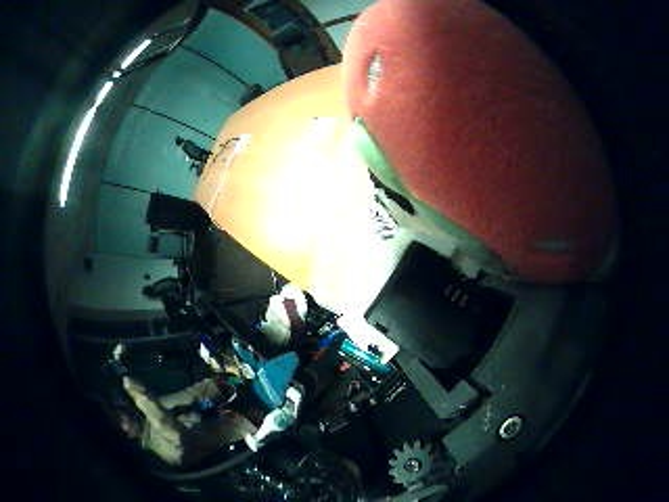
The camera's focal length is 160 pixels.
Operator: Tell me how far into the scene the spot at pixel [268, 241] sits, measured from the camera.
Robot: Roughly 72.4 centimeters.
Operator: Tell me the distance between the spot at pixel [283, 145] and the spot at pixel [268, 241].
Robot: It's about 54.1 centimeters.
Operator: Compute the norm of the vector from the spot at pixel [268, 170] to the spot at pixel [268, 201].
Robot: That's roughly 20.1 centimeters.
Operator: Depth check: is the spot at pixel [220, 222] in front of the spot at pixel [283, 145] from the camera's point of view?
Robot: no
